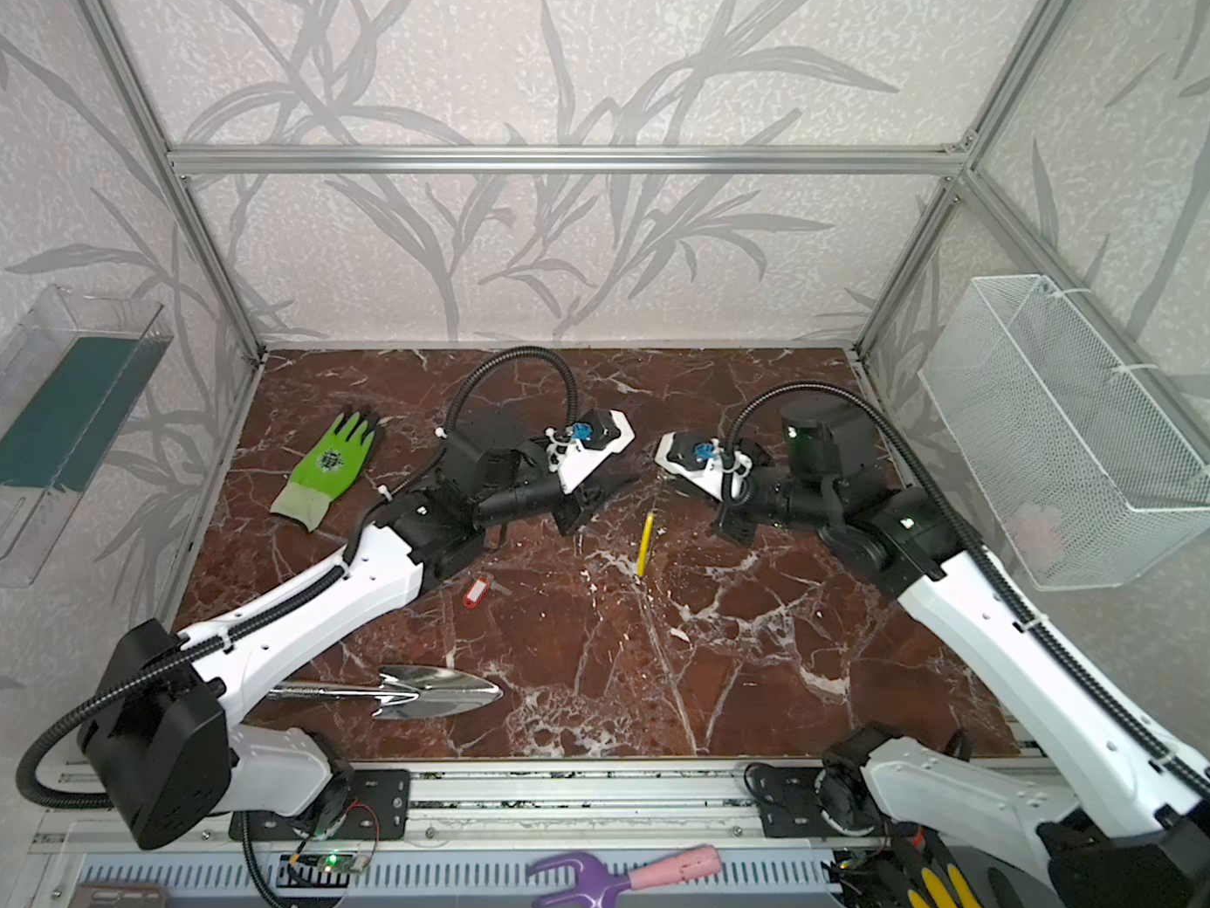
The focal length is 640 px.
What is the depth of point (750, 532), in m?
0.658
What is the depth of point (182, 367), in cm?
104.9
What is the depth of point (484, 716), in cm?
82.0
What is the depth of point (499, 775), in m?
0.788
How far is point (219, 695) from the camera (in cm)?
41.8
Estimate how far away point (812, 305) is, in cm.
122.1
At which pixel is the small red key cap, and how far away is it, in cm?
(481, 588), 92.6 cm
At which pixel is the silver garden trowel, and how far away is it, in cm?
(400, 692), 83.7 cm
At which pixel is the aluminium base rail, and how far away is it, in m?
(489, 806), 0.766 m
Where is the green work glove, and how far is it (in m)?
(331, 467), 1.048 m
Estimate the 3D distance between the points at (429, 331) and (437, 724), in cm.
71.1
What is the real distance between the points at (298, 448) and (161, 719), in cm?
72.1
